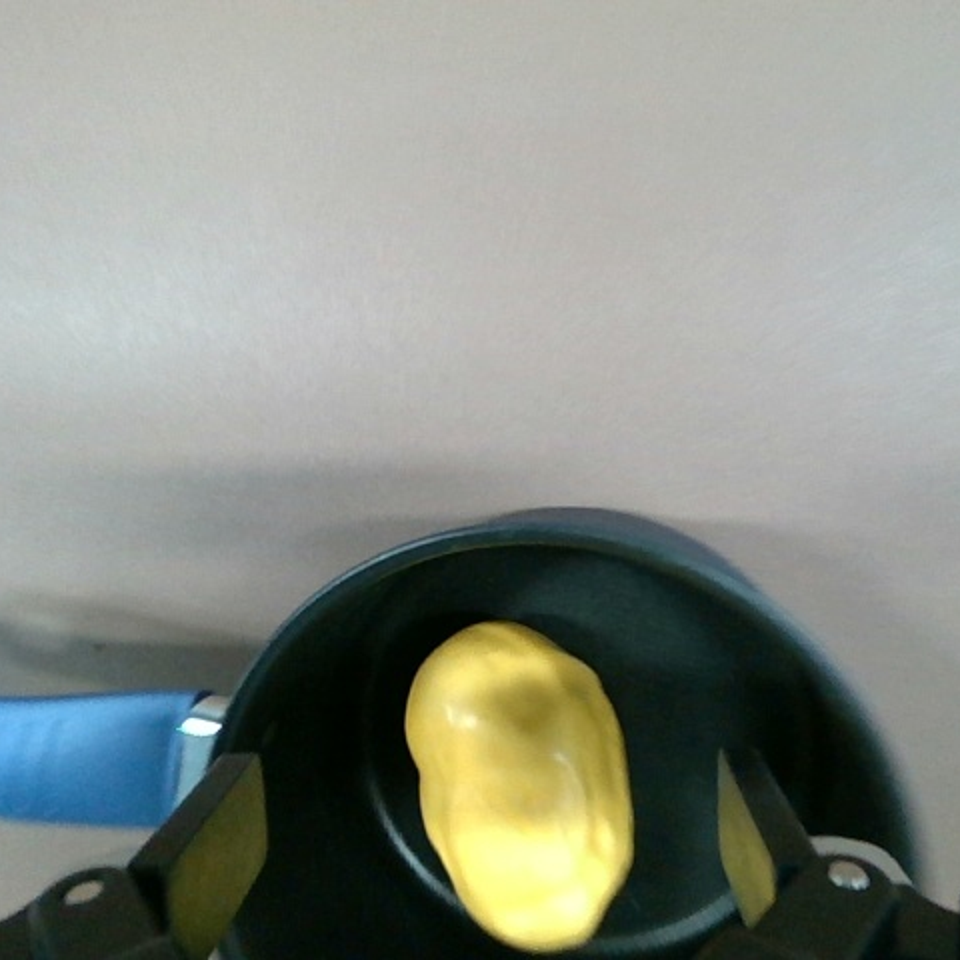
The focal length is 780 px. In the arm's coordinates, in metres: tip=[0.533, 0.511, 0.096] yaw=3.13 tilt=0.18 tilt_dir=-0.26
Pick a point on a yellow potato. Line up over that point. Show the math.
Yellow potato: pixel (517, 781)
Where the gripper would land: (536, 682)
Gap right in the picture ≈ -0.004 m
Gap up in the picture ≈ -0.023 m
Picture right, in the arm's axes = (cos(yaw), sin(yaw)) = (cos(3.13), sin(3.13)) = (-1.000, 0.012)
Picture up, in the arm's axes = (-sin(yaw), cos(yaw)) = (-0.012, -1.000)
Move = gap right * picture right + gap up * picture up = -0.004 * (-1.000, 0.012) + (-0.023) * (-0.012, -1.000) = (0.004, 0.023) m
Target = tip + move = (0.533, 0.511) + (0.004, 0.023) = (0.537, 0.534) m
Length of the move = sqrt(0.004^2 + 0.023^2) = 0.023 m
Lined up already (within 0.02 m)? 0.023 >= 0.02, so no
